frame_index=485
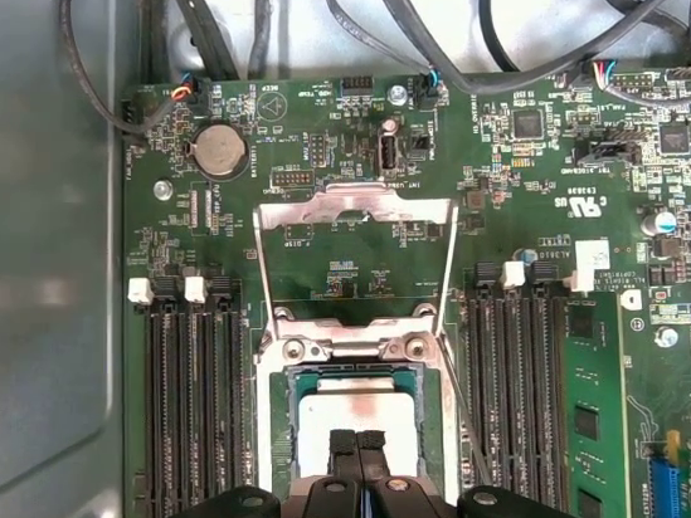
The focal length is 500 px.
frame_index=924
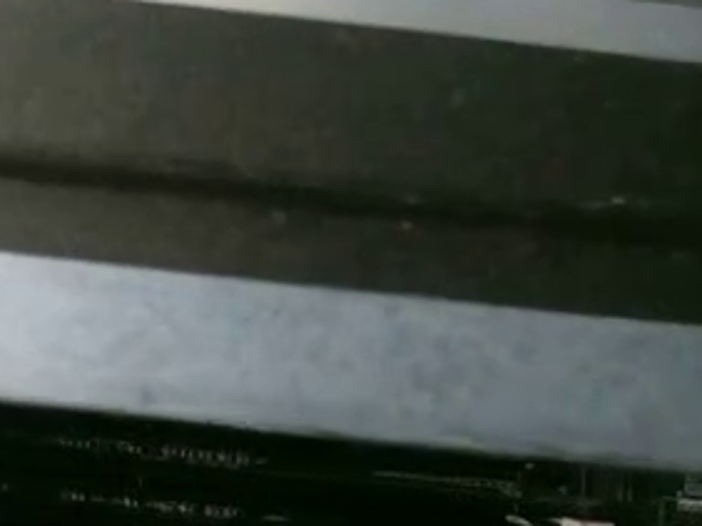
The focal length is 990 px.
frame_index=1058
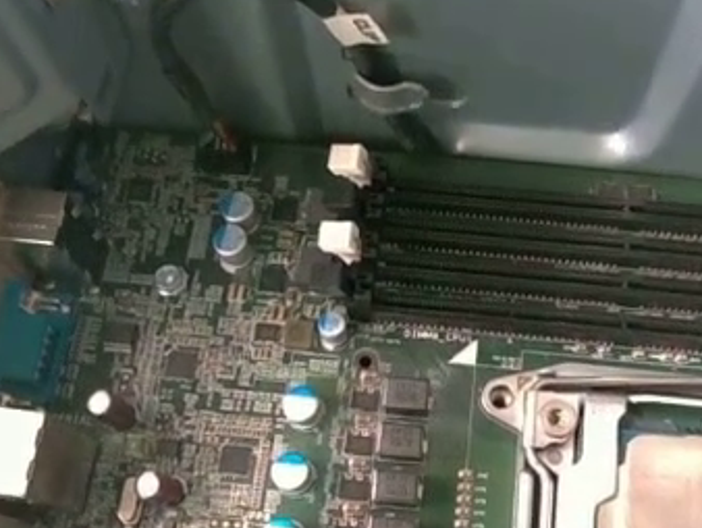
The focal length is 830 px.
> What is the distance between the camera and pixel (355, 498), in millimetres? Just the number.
180
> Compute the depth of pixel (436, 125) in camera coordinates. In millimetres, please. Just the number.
211
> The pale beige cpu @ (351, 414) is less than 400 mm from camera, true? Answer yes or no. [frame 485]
yes
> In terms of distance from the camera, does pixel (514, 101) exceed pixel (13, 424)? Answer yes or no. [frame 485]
yes
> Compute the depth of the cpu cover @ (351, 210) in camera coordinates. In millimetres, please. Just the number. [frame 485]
194
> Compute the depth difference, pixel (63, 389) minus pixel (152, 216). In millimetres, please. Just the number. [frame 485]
-41
